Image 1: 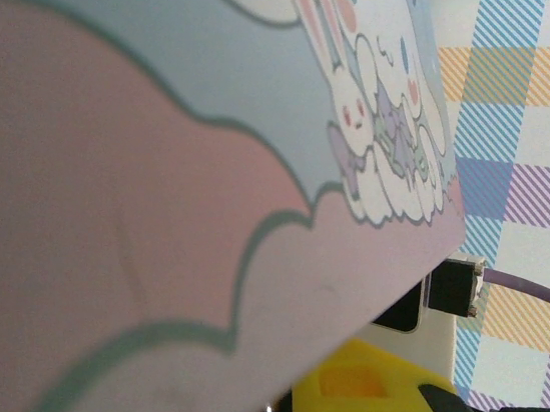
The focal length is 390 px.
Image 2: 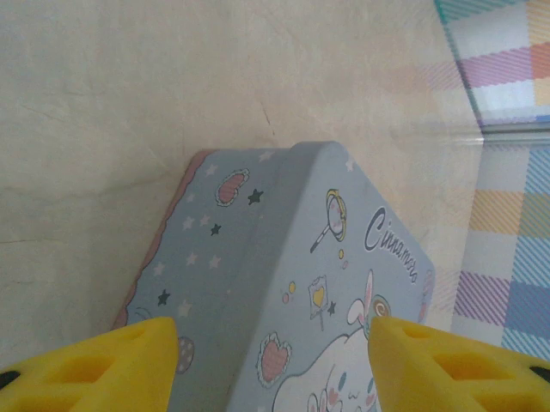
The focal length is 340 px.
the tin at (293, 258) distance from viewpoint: 4 inches.
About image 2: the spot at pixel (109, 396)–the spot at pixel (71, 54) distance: 5 inches.
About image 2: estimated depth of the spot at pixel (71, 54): 5 inches.
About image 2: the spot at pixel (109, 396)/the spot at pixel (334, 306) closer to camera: The spot at pixel (109, 396).
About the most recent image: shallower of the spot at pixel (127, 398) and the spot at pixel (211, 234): The spot at pixel (127, 398).
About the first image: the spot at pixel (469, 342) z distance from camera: 24 inches.
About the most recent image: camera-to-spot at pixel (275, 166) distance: 5 inches.
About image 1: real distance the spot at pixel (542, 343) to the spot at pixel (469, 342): 4 inches.
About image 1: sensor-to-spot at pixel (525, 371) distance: 23 inches.
